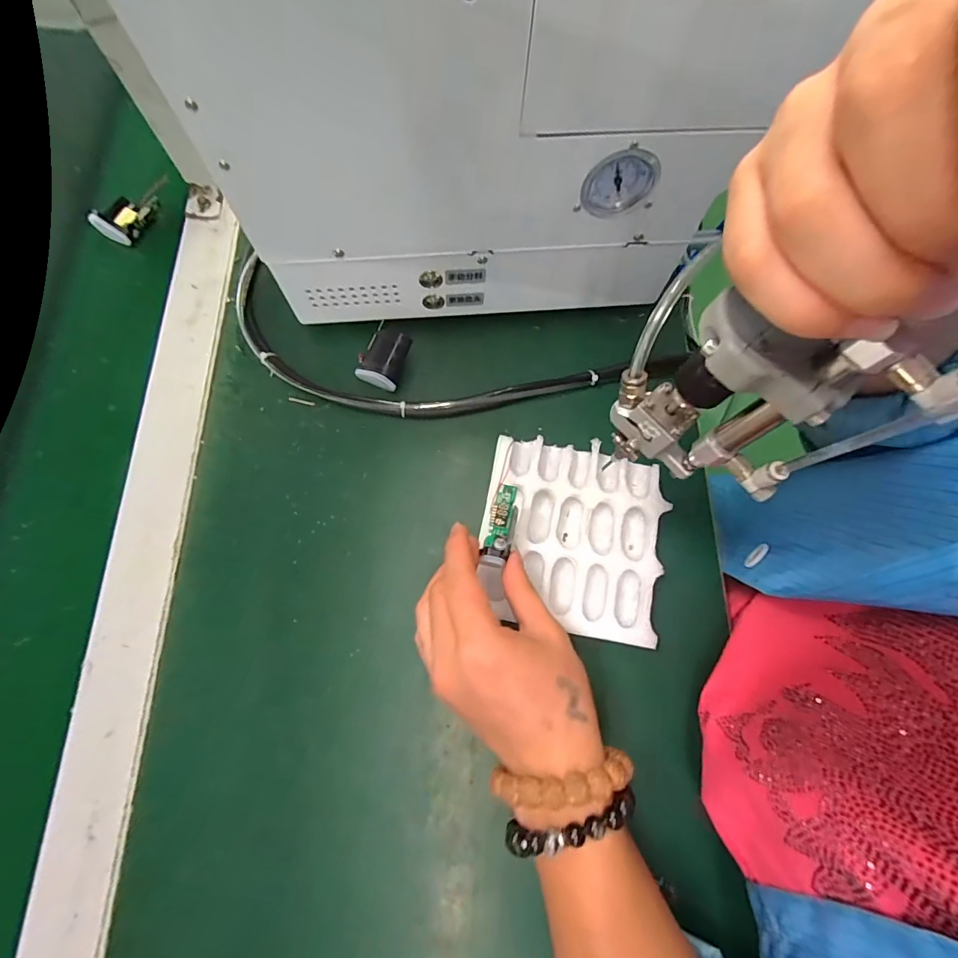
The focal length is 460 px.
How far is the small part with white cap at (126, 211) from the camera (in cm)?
42.9
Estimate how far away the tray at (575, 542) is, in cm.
33.8
